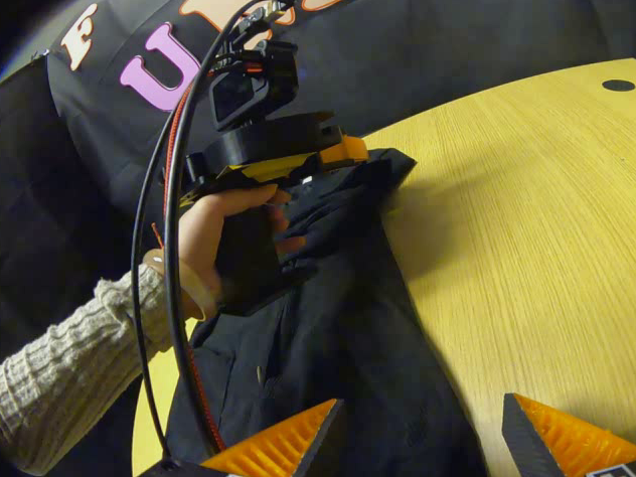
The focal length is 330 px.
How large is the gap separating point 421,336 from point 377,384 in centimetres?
5.5

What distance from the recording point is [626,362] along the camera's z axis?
0.122m

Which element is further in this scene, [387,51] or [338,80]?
[338,80]

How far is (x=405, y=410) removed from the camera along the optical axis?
7.85 inches

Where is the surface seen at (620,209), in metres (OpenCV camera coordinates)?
(0.249, -0.043, 0.196)

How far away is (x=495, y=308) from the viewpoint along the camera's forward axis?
217 mm

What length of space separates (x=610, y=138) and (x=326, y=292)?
0.384m

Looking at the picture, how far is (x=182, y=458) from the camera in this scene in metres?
0.300

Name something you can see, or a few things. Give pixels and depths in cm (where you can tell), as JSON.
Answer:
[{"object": "tabletop", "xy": [631, 231], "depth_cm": 17.7}, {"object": "knit sweater sleeve", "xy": [66, 372]}, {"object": "jacket", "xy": [370, 342], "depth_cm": 26.3}, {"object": "cable", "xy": [173, 252]}]

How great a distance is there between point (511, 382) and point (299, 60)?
2.541ft

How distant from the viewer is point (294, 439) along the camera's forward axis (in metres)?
0.105

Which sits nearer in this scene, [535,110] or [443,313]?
[443,313]

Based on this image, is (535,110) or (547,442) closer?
(547,442)

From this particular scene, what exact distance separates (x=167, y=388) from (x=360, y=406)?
370 mm

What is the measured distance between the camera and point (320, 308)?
1.099 ft

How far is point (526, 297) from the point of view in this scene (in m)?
0.206

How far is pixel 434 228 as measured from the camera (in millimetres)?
324

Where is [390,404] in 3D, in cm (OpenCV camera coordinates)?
(4.8, 13.6, 21.0)
